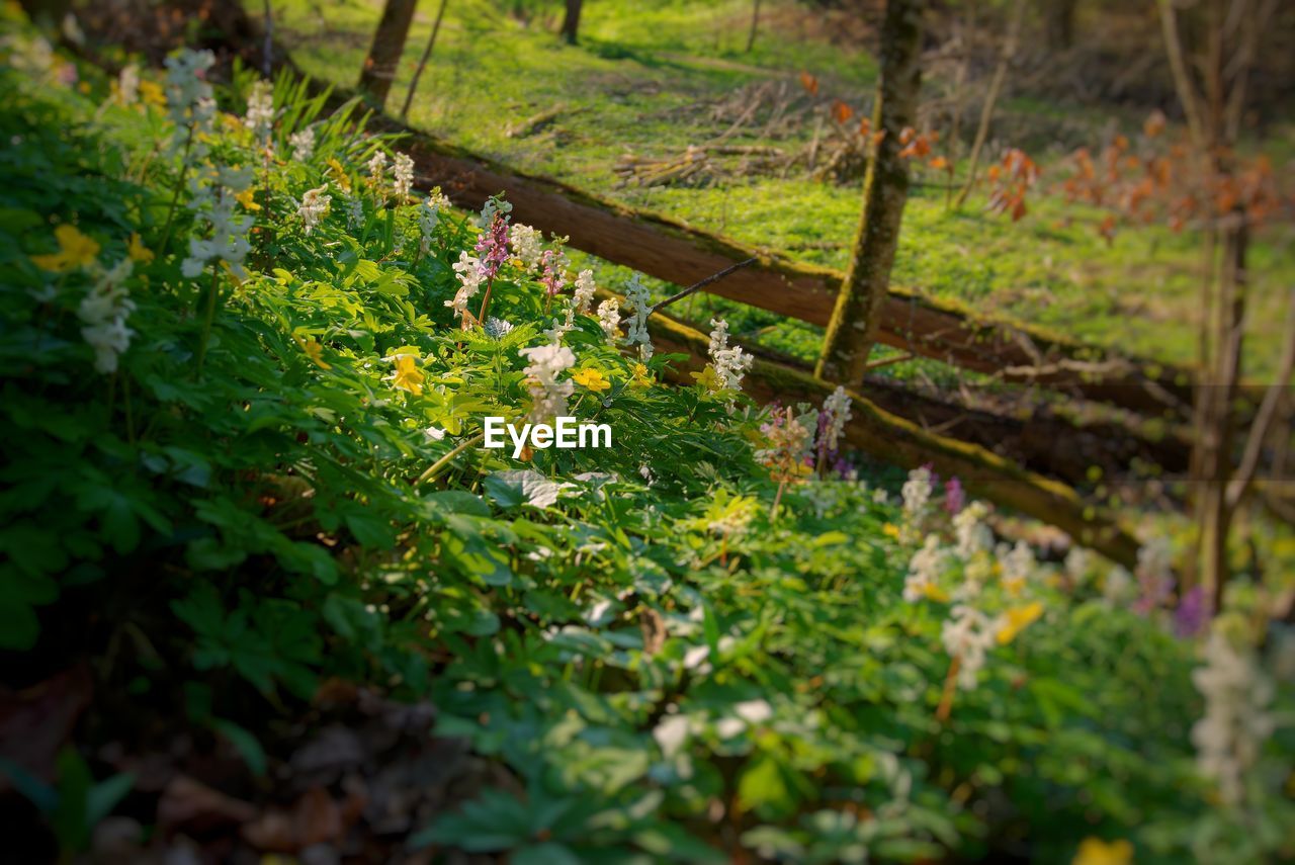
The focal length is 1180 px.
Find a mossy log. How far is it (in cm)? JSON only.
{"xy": [925, 449], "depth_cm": 443.6}
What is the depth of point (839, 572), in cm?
292.4
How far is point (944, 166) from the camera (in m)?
5.235
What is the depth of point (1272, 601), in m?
2.466
